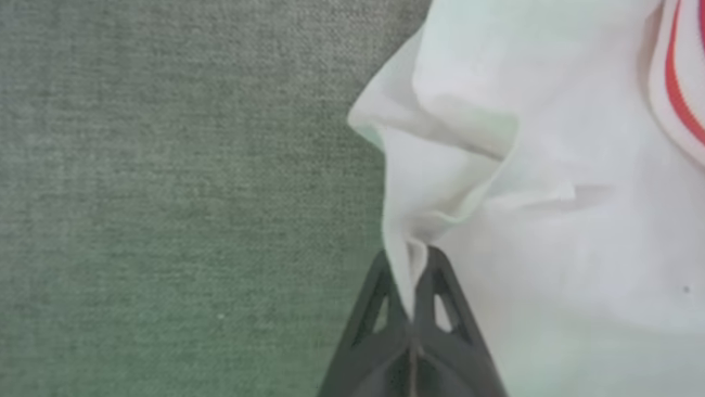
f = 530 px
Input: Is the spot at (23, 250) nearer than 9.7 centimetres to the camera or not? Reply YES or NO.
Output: NO.
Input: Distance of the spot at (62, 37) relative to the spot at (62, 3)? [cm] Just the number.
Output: 0.7
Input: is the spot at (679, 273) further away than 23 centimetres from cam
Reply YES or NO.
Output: NO.
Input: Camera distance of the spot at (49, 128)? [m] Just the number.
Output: 0.124
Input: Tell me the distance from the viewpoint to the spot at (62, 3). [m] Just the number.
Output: 0.122
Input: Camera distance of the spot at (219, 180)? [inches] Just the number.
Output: 5.0
